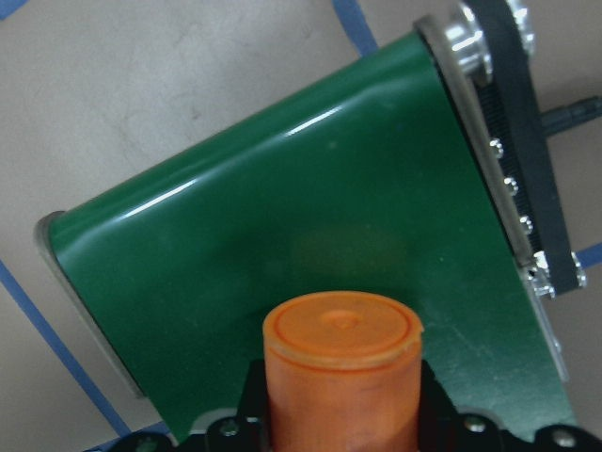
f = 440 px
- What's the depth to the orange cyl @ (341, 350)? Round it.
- About 12 cm from the camera.
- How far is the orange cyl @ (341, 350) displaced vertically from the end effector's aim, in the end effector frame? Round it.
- Nudge it 3 cm up.
